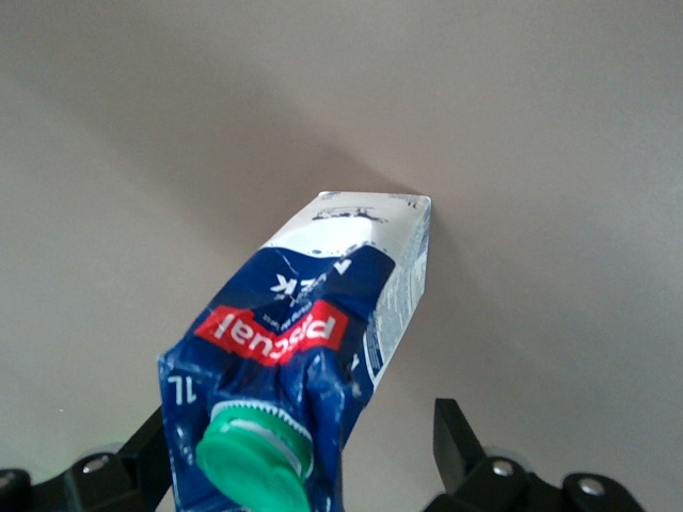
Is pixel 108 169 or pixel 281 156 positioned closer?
pixel 281 156

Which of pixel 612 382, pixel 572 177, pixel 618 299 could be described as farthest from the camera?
pixel 612 382

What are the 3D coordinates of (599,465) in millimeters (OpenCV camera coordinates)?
(192, 157, 308)

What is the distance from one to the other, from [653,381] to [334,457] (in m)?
0.266

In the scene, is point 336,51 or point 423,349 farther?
point 423,349

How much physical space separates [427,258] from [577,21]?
15.2 cm

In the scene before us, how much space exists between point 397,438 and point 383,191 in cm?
21.4

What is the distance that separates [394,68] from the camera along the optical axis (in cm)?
23.6

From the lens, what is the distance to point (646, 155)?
221mm

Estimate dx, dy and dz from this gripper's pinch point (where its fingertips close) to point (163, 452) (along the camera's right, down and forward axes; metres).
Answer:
(-0.044, 0.000, -0.039)

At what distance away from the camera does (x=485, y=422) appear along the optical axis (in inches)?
12.57

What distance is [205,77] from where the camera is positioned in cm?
26.6

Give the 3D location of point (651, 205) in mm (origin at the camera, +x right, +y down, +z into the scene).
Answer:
(173, -30, 230)

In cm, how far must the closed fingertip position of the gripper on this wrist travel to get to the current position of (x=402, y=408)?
19.0

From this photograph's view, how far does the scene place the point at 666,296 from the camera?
24.8 centimetres

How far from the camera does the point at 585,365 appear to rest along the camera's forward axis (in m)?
0.279

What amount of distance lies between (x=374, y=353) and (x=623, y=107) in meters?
0.187

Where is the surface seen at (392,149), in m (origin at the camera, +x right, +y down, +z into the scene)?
(0.030, -0.066, 0.254)

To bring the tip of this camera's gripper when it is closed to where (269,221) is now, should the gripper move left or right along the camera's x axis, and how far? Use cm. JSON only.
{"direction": "left", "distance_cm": 4.3}

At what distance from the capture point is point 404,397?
0.329m

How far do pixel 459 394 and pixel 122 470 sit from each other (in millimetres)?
258

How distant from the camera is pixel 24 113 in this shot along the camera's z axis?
31.3 cm

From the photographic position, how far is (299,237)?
0.611 ft

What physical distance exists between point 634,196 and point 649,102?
5.0cm

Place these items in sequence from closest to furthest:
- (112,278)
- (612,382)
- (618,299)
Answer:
(618,299) → (612,382) → (112,278)

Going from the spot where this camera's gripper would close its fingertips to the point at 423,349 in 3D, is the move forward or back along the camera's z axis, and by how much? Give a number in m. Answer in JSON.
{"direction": "forward", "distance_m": 0.143}
